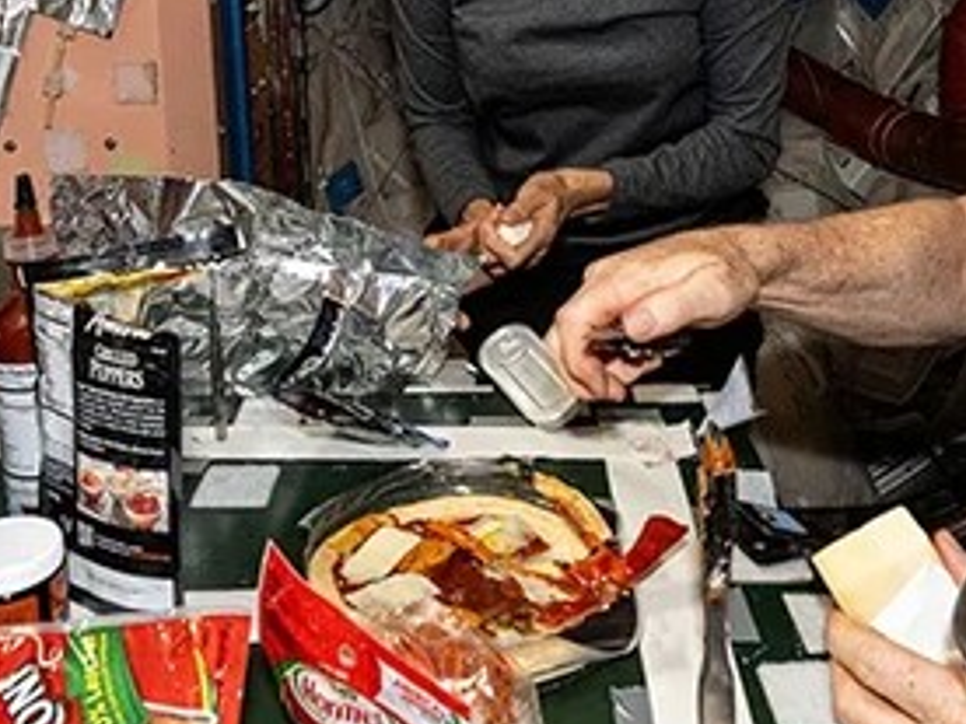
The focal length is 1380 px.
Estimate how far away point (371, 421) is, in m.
1.287
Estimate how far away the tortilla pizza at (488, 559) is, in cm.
104.8
